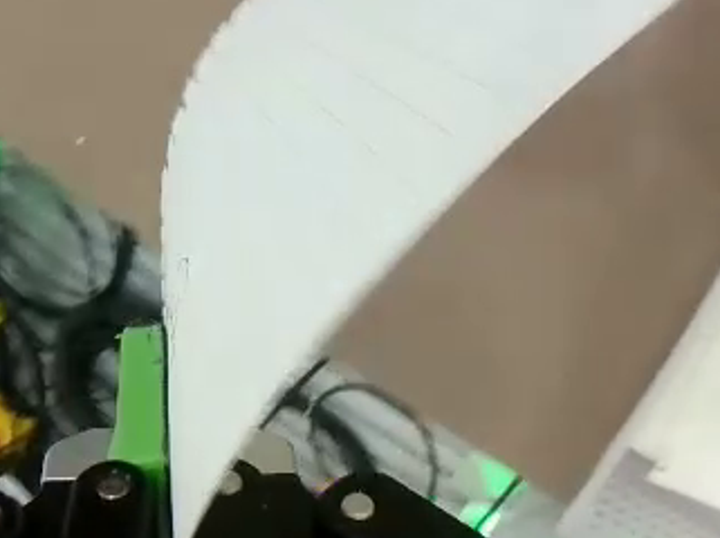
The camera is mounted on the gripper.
(1) Pixel (624, 261) and pixel (368, 462): which is further from the camera?
[A] pixel (368, 462)
[B] pixel (624, 261)
Solution: A
(2) Pixel (510, 321) and pixel (707, 142): which is further from the camera?
[A] pixel (510, 321)
[B] pixel (707, 142)
Solution: A
(3) Pixel (716, 52) and pixel (665, 359): which is further from the camera?
[A] pixel (716, 52)
[B] pixel (665, 359)
Solution: B
(4) Would you say pixel (669, 128) lies more than 210 millimetres from where the camera is?
[A] No
[B] Yes
Solution: B
(5) How far from pixel (669, 128) is pixel (510, 321)?
[A] 274 millimetres
[B] 153 millimetres
Solution: B
(6) How far is pixel (624, 261) located from pixel (665, 359)?
[A] 127 millimetres
[B] 66 millimetres
Solution: B
(7) Straight-line distance, pixel (716, 52) to pixel (707, 142)?
[A] 402 millimetres
[B] 48 millimetres
[C] 198 millimetres
[D] 98 millimetres
Solution: B
